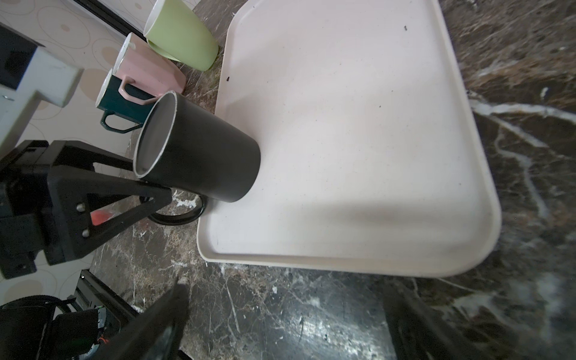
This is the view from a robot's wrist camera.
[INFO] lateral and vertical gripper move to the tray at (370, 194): 6.3 centimeters right and 1.1 centimeters up
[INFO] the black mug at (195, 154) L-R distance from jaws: 7.9 centimeters left
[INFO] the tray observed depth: 14.8 centimeters
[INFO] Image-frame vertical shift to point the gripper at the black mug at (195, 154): up
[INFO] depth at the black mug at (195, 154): 17.6 centimeters
